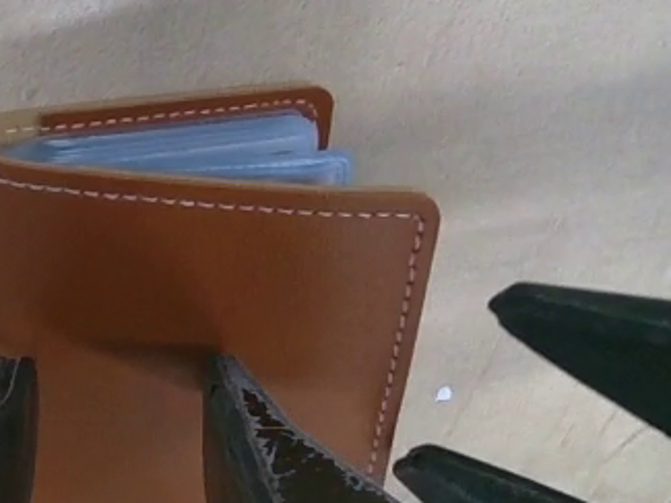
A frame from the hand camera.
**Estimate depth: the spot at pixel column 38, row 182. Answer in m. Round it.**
Around 0.13m

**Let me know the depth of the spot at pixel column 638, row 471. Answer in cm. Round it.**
Around 33cm

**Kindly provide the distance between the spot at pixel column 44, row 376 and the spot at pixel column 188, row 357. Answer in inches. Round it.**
Around 1in

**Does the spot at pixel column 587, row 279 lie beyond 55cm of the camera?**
No

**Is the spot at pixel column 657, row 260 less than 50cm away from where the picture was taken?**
Yes

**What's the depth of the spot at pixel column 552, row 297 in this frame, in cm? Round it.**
Around 17cm

